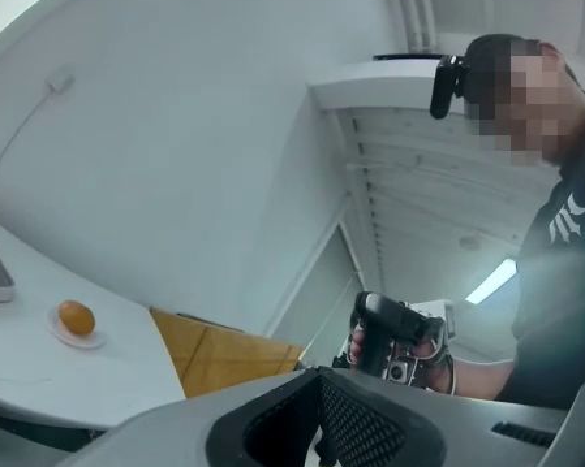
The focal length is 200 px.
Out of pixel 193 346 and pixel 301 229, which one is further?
pixel 301 229

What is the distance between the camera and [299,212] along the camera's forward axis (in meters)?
1.768

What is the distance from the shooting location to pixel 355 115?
176.8 cm

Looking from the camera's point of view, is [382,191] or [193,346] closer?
[193,346]

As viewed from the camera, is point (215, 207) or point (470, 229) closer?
point (215, 207)

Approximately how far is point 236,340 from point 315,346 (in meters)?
2.690

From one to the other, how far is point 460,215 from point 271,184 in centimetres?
209.3

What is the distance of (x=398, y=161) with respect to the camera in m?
1.910

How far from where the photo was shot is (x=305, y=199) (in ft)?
5.871

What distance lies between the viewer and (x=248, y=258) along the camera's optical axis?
1.447 metres

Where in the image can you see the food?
(76, 318)

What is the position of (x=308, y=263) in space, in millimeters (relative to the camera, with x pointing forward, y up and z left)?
(2076, -318, -166)

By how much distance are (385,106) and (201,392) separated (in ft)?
7.994

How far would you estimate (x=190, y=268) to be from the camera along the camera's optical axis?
1.105 m

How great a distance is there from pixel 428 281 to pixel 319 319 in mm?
2238

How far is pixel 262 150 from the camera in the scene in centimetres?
130.0

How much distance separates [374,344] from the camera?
0.225 meters

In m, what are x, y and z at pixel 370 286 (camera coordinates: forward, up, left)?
(4.594, -1.315, -1.981)
